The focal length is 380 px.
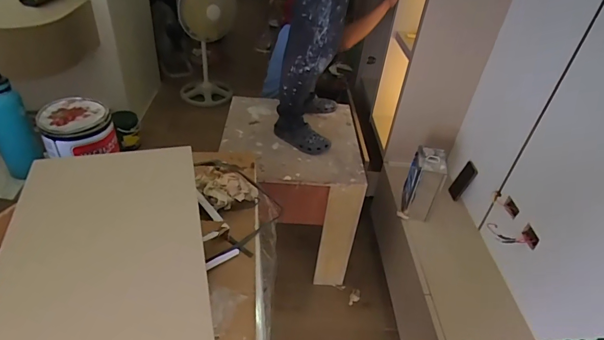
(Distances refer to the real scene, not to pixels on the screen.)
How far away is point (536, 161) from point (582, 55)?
34.9cm

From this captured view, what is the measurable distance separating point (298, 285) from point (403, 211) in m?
0.60

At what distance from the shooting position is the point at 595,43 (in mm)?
1039

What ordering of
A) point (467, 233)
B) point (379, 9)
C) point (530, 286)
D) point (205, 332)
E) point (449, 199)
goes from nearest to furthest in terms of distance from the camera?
point (205, 332) < point (530, 286) < point (467, 233) < point (449, 199) < point (379, 9)

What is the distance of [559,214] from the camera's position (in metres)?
1.23

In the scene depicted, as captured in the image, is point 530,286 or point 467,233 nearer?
point 530,286

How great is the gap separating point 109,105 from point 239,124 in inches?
46.05

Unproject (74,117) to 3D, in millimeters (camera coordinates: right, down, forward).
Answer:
(-557, -129, 942)

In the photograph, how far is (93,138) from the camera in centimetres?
91.3

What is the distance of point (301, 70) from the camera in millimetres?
1385

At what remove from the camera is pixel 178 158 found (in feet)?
2.67

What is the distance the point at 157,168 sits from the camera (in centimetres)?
78.0

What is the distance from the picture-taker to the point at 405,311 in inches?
61.87

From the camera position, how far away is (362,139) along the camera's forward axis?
189.3cm

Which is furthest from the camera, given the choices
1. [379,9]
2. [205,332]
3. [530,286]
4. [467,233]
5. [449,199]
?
[379,9]

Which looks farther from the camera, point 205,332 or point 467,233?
point 467,233

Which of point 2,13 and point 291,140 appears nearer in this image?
point 291,140

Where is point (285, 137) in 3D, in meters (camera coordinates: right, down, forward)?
(-0.068, -0.135, 1.572)

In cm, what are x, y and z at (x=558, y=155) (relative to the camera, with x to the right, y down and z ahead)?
(82.4, -4.5, 123.2)

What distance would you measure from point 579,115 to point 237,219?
3.501ft

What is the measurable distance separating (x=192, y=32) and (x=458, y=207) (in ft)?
6.64

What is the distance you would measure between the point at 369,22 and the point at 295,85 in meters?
0.71

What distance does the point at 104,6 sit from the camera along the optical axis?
2.05m
